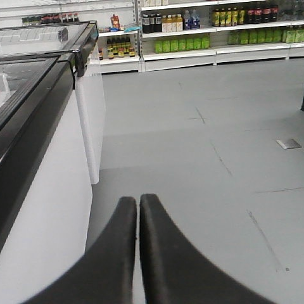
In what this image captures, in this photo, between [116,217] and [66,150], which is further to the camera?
[66,150]

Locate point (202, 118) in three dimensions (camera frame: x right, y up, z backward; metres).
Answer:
(0.398, 0.266, -2.497)

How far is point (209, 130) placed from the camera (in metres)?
2.314

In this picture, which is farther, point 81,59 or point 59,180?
point 81,59

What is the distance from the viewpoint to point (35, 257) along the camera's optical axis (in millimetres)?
493

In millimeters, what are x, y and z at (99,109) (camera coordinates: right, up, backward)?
(-250, 202, -1455)

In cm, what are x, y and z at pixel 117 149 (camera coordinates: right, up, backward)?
(-23.5, 1.5, -211.0)

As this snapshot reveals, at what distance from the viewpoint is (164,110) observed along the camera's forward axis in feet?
8.829

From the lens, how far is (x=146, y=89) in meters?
3.221

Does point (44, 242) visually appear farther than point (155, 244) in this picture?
Yes

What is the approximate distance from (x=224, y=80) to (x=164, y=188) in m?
2.011

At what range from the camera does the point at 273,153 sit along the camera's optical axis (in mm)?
1974

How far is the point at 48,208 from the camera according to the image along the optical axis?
1.923 ft

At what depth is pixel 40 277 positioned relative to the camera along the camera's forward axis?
0.513m

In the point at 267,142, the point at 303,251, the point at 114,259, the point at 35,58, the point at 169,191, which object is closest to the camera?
the point at 114,259

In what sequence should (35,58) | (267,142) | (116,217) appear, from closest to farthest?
(116,217), (35,58), (267,142)

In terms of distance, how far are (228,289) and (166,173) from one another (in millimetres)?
1778

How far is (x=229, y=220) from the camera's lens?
1.478 meters

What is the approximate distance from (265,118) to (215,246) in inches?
55.76

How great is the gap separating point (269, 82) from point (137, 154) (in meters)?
1.850

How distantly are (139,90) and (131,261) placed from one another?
10.521ft

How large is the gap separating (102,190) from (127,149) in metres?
0.465

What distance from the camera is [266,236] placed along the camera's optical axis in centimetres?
138.4
